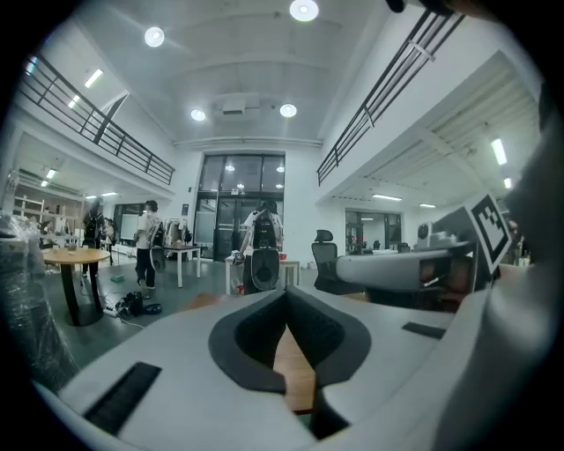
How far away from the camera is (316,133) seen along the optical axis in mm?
4120

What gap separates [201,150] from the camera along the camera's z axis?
4.023 metres

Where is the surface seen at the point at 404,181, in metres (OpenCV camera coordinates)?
(3.175, -1.113, 2.716)

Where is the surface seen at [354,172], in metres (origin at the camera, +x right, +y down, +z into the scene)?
(1.393, -1.023, 2.346)

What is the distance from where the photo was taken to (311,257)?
424.3 cm

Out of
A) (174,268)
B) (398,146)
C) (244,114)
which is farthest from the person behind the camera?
(244,114)

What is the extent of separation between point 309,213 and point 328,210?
69.3 centimetres

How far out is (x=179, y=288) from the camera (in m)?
1.806

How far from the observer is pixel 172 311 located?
1162 millimetres

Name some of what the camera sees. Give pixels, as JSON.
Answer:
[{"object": "table", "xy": [295, 371]}]

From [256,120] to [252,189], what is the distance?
2.367m

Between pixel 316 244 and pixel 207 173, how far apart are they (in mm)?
4690

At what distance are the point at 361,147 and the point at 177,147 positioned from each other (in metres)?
5.872

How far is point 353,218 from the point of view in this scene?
4638 millimetres

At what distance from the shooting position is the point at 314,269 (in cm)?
404.7

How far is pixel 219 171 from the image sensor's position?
4.423 metres

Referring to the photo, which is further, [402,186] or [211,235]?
[211,235]

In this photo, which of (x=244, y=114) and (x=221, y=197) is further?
(x=221, y=197)
